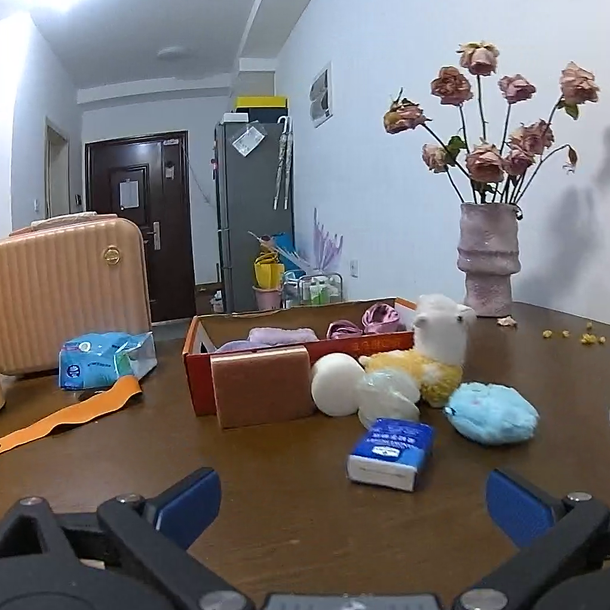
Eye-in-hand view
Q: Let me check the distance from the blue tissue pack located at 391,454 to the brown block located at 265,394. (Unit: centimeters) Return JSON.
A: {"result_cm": 16.0}
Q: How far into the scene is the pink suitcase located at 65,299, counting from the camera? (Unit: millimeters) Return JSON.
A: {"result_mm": 589}
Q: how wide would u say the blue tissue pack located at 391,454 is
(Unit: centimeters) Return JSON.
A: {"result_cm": 5.6}
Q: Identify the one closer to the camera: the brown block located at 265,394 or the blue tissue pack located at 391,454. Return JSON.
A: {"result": "blue tissue pack"}
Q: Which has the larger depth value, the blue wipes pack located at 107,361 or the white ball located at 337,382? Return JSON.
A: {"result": "blue wipes pack"}
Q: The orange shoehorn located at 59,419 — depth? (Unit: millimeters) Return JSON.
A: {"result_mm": 437}
